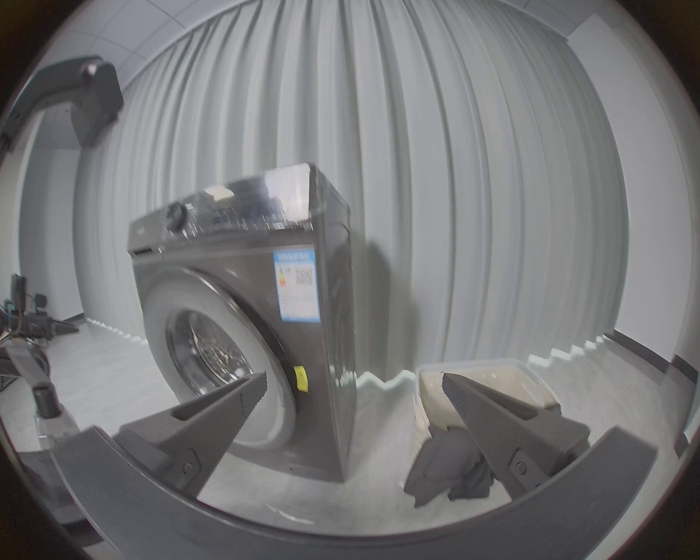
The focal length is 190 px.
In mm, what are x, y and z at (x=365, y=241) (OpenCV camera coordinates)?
(68, -172, 844)

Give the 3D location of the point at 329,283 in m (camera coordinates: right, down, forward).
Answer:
(-0.035, 0.007, 0.316)

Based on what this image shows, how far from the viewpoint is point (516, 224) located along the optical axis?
68.4 cm

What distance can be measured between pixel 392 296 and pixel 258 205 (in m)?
0.649

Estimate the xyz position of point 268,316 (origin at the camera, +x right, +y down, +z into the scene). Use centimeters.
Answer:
(-13.9, 6.3, 30.7)

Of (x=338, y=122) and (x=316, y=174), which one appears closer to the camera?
(x=316, y=174)

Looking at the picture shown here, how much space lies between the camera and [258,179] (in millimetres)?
263

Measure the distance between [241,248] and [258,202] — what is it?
0.256 ft

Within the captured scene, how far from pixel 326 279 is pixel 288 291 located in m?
0.063

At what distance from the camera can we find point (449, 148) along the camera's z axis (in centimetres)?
67.1

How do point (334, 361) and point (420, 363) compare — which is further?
point (420, 363)

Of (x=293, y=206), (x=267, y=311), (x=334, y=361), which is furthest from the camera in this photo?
(x=334, y=361)

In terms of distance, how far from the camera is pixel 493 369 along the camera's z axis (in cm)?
49.2

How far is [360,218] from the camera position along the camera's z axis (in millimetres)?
807

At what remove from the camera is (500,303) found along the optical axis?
0.787 metres

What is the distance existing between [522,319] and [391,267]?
80.8 centimetres

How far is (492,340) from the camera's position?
0.824 metres

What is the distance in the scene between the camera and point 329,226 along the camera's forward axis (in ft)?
1.061

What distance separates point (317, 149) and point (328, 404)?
94.6 cm

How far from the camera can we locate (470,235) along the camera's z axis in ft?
2.466

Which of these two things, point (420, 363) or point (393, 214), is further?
point (420, 363)

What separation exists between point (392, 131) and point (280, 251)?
2.463 ft

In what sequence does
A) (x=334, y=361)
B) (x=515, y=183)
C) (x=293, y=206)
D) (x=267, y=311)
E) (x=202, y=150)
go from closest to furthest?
(x=293, y=206) < (x=267, y=311) < (x=334, y=361) < (x=515, y=183) < (x=202, y=150)
